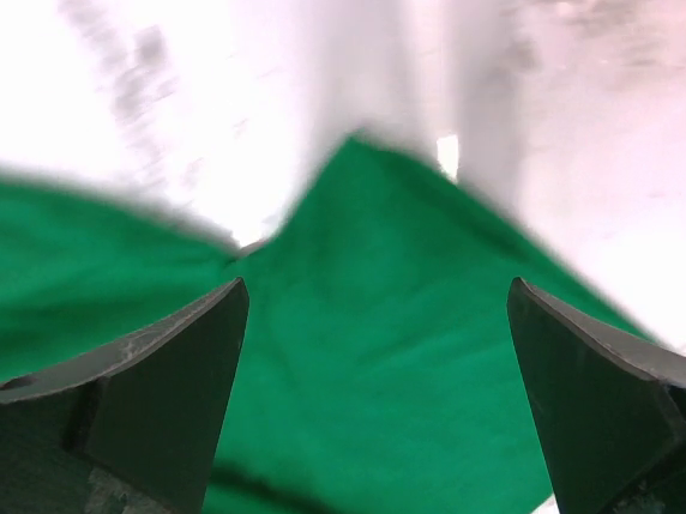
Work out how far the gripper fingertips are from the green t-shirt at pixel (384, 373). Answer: About 2.5 in straight-line.
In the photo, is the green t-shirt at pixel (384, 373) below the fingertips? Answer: Yes.
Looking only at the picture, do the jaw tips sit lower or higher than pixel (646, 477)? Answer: The jaw tips are higher in the picture.
